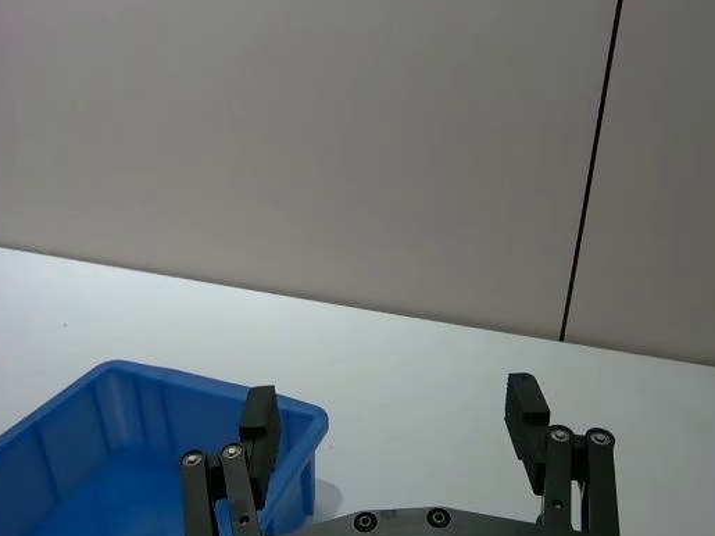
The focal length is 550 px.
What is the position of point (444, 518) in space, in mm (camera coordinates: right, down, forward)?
(17, 48, 105)

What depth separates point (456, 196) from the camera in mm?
548

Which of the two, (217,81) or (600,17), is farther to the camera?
(217,81)

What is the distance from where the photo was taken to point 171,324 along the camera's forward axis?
59.3 cm

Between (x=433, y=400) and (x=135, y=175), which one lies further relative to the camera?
(x=135, y=175)

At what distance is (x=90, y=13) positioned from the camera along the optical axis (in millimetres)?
599

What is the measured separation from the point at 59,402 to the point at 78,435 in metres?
0.032

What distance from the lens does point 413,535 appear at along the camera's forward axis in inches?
3.95

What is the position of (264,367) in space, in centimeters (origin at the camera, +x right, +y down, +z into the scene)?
(-8.8, 9.4, 52.5)

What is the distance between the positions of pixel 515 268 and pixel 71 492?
0.427 meters

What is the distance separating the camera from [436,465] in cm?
40.8

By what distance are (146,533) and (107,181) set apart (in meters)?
0.465

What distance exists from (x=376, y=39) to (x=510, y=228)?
0.737ft

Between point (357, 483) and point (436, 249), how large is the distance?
267 mm

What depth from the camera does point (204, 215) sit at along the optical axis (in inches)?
25.86

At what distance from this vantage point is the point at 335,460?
41.5 centimetres

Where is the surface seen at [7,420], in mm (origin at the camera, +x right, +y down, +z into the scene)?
(-287, 125, 458)

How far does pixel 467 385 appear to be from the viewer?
49.7 centimetres

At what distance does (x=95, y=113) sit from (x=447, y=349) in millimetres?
491

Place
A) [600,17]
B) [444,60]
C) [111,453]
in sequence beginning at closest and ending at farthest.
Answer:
1. [111,453]
2. [600,17]
3. [444,60]

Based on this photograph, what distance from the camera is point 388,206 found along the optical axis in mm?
576

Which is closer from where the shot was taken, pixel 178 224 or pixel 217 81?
pixel 217 81

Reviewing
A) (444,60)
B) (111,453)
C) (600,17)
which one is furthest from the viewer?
(444,60)
